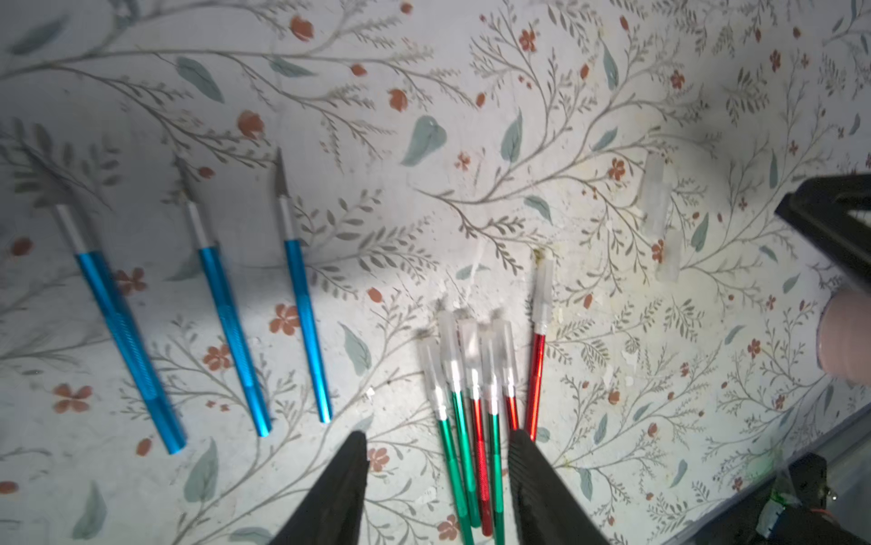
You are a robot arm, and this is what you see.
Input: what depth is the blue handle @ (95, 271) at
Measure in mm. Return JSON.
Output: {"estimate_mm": 131}
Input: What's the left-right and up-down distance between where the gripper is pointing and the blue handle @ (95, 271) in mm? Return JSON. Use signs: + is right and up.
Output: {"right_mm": -146, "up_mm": 29}
